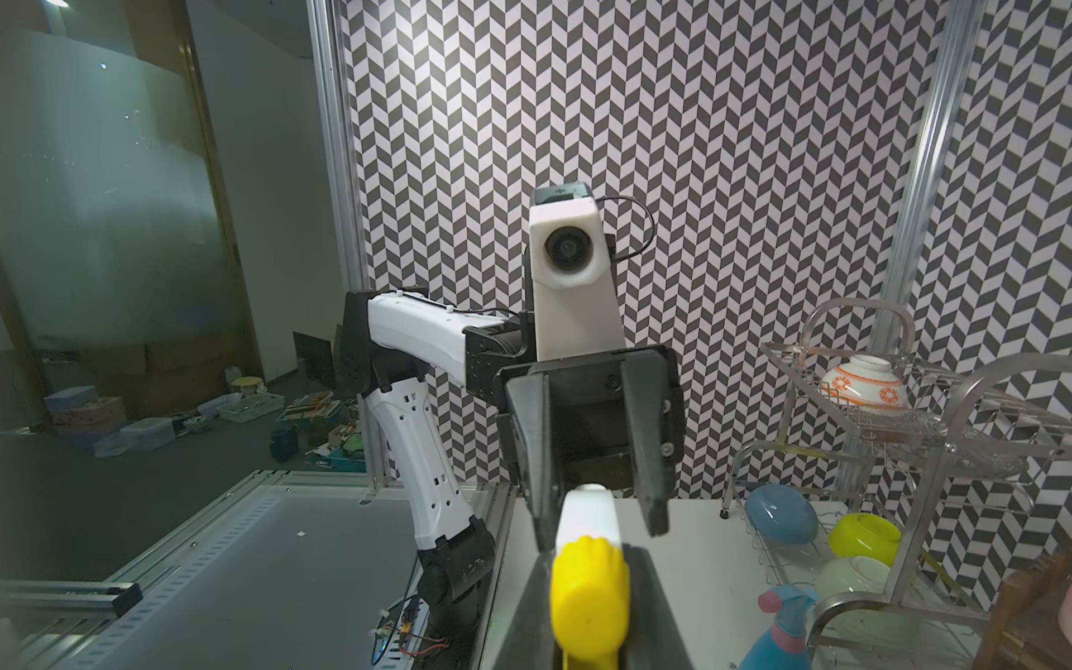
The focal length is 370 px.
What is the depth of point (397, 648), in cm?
47.6
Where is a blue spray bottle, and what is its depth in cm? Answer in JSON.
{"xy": [776, 639], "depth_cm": 36.0}
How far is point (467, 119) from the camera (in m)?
0.63
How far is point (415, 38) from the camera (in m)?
0.60
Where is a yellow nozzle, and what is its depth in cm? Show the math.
Pixel: (589, 592)
Opposite edges: (550, 603), (628, 603)
Size in pixels = 628 - 550 = 78 px
Actual size ≈ 1.3 cm
Distance = focal length * actual size / size in pixels = 370 * 1.3 / 78 = 6.2 cm
